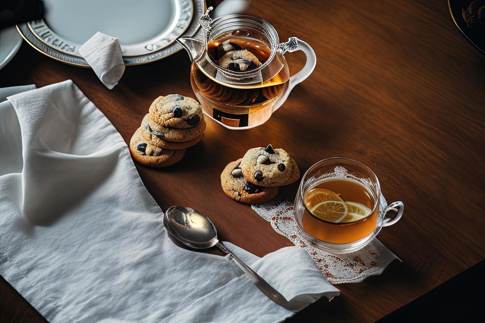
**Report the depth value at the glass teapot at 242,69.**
715 mm

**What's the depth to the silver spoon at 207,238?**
704 mm

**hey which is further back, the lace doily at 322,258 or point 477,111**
point 477,111

